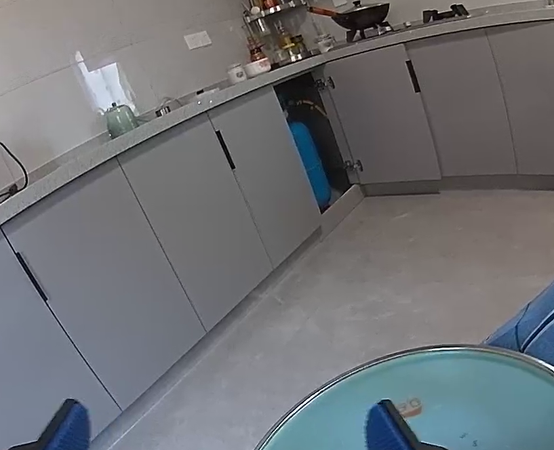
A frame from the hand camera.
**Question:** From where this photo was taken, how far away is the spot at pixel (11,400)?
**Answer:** About 87 cm from the camera.

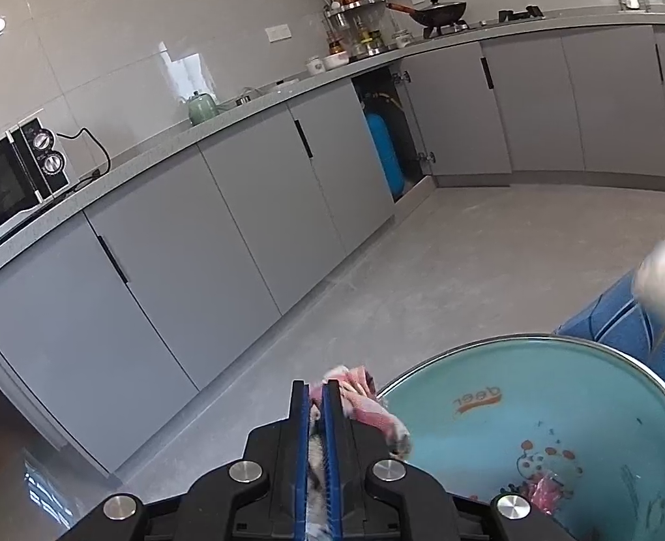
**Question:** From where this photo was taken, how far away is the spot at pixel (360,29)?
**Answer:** About 231 cm from the camera.

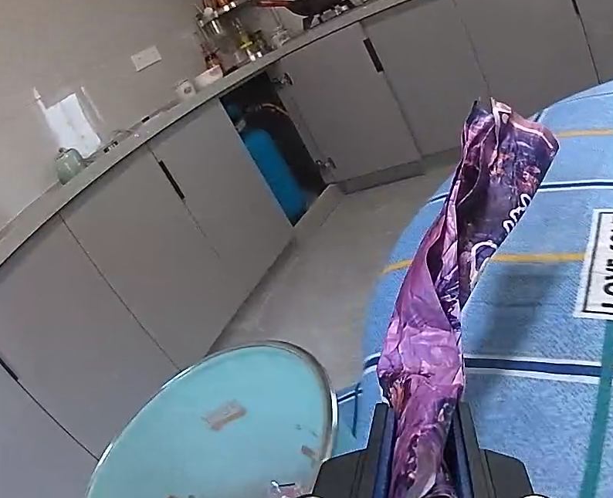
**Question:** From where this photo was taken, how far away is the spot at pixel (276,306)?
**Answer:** About 177 cm from the camera.

